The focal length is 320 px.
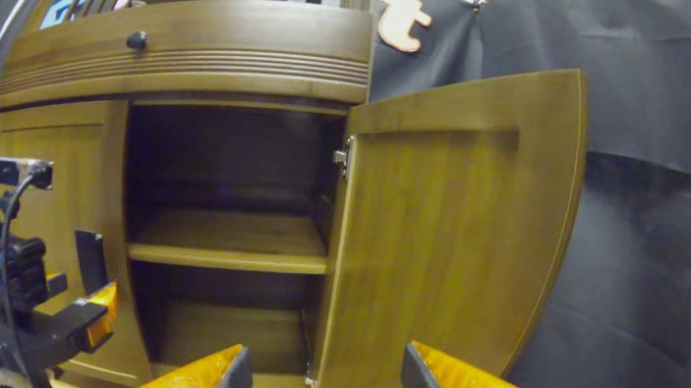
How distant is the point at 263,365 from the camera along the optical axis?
0.463 m

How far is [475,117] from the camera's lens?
17.0 centimetres

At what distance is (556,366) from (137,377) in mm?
914

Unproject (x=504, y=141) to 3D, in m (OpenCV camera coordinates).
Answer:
(0.084, -0.033, 0.149)

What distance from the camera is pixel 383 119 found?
274 millimetres

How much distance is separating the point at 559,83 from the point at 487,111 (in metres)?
0.052

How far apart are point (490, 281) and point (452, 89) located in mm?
134

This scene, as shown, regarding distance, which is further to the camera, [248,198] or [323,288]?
[248,198]

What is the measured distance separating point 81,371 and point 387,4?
1350 mm

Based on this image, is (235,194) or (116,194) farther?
(235,194)

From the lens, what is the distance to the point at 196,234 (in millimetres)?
421

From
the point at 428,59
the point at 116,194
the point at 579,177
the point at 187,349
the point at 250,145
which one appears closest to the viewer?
the point at 579,177

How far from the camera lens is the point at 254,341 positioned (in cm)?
53.5

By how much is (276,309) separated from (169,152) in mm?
476

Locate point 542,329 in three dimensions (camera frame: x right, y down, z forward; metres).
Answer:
(0.513, 0.369, 0.611)

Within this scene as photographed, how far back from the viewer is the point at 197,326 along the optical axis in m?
0.542

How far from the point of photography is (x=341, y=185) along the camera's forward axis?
358 mm

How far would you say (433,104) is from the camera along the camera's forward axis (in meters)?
0.206

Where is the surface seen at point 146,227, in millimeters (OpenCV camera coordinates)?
(-307, 51, 413)

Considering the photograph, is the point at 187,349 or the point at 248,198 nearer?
the point at 187,349

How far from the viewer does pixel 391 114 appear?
261 mm

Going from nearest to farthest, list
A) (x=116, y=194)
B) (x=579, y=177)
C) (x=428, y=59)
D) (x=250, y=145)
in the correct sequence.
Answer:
1. (x=579, y=177)
2. (x=116, y=194)
3. (x=250, y=145)
4. (x=428, y=59)

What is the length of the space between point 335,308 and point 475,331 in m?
0.232
